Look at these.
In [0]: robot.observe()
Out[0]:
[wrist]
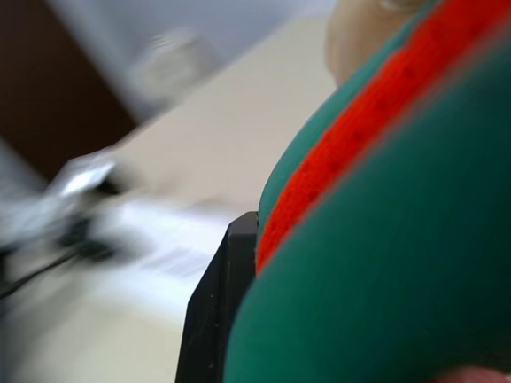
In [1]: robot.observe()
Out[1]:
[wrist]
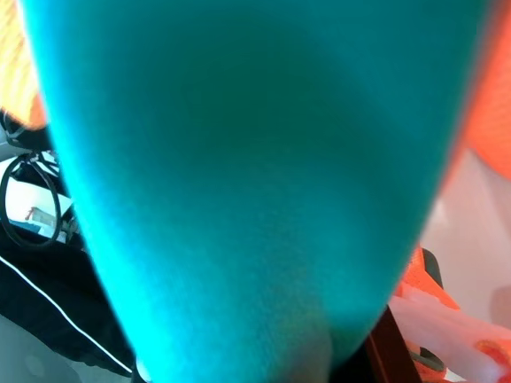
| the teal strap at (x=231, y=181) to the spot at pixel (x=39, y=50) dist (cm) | 3.6 |
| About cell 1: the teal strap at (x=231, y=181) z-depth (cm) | 5.4 |
